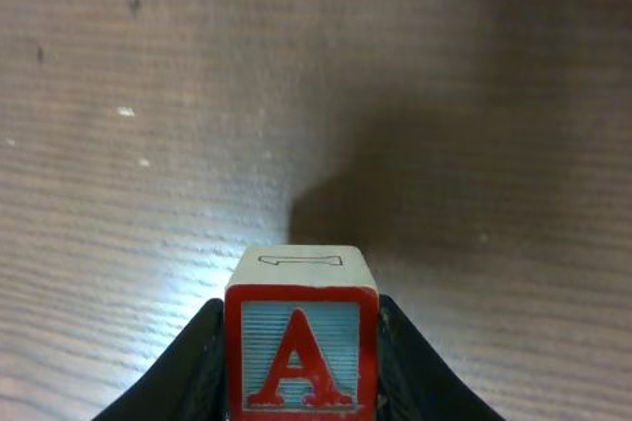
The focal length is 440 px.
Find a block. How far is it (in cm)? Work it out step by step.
Pixel: (301, 294)
Opposite edges: (226, 333), (375, 333)
Size in pixels = 375 - 226 = 149 px
True size ≈ 2.8 cm
Depth = focal length · true size / size in pixels = 440 · 2.8 / 149 = 8.3 cm
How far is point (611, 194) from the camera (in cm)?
12.1
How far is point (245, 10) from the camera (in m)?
0.138
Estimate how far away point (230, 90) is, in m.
0.139
